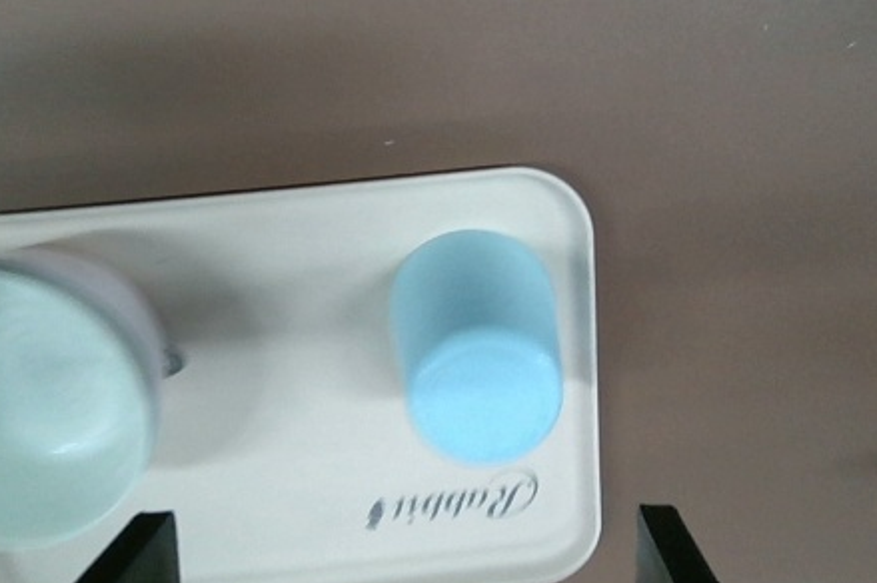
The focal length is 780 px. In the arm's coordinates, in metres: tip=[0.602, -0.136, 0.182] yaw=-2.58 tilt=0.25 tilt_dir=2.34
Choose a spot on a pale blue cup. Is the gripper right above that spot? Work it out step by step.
Pale blue cup: at (496, 340)
Going straight down, the gripper lands at: (412, 230)
Gap right in the picture ≈ 0.027 m
Gap up in the picture ≈ -0.004 m
Picture right, in the arm's axes = (cos(yaw), sin(yaw)) = (cos(-2.58), sin(-2.58)) = (-0.846, -0.533)
Picture up, in the arm's axes = (-sin(yaw), cos(yaw)) = (0.533, -0.846)
Move = gap right * picture right + gap up * picture up = 0.027 * (-0.846, -0.533) + (-0.004) * (0.533, -0.846) = (-0.025, -0.011) m
Target = tip + move = (0.602, -0.136) + (-0.025, -0.011) = (0.577, -0.147) m
Length of the move = sqrt((-0.025)^2 + (-0.011)^2) = 0.027 m
Lined up (within 0.02 m)? 0.027 >= 0.02, so no
